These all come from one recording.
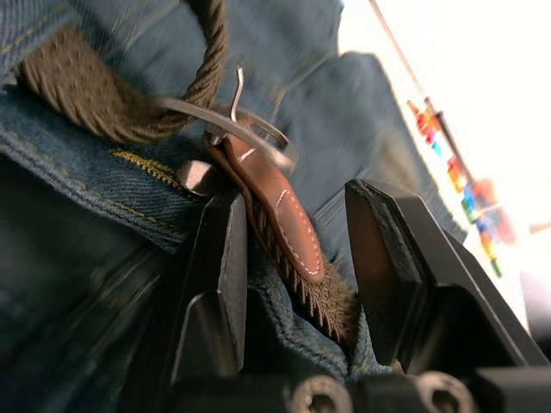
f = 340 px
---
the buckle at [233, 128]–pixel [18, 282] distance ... 6 cm
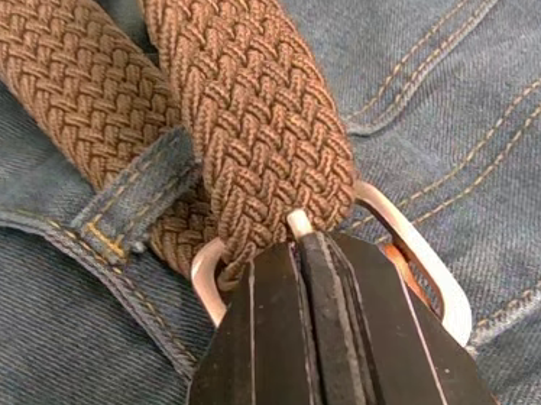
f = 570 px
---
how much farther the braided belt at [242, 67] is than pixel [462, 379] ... 4 cm
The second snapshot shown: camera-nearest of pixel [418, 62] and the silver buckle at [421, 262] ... The silver buckle at [421, 262]
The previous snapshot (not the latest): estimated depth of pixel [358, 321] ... 10 cm
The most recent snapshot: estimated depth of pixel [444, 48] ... 17 cm
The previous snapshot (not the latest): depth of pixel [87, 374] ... 8 cm
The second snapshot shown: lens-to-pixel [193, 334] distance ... 11 cm
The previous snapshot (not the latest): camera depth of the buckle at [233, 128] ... 9 cm
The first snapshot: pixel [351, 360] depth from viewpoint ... 9 cm
